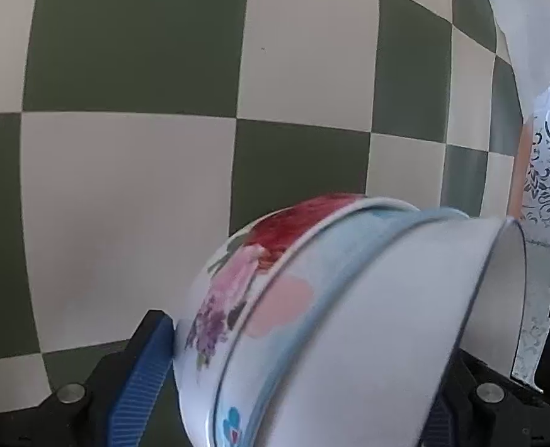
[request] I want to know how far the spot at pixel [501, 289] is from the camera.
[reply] approx. 12.0 centimeters
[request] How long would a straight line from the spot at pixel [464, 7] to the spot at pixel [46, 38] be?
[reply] approx. 24.8 centimeters
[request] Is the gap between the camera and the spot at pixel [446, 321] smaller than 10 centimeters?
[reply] yes
